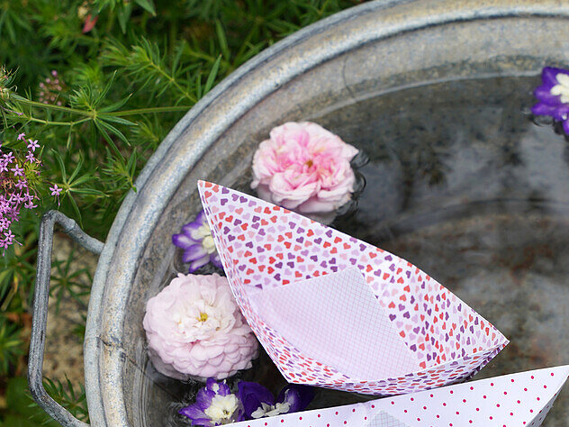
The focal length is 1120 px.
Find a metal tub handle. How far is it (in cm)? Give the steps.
Position in the image: (43, 315)
Edges: (49, 414), (53, 210)
Size in pixels = sqrt((53 - 49)^2 + (414 - 210)^2) = 204 px
True size: about 8.6 cm
Depth = focal length * true size / size in pixels = 1120 * 8.6 / 204 = 47.2 cm
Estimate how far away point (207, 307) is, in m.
0.505
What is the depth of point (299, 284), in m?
0.496
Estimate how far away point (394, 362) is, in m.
0.489
